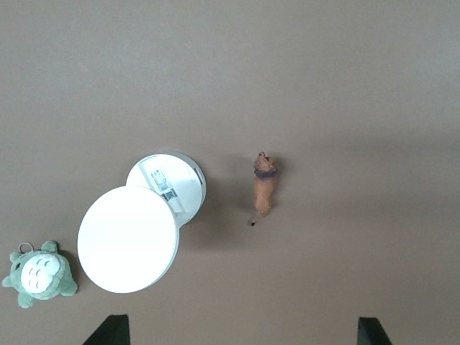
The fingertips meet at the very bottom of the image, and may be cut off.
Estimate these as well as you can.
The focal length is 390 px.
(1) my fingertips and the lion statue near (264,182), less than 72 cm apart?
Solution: yes
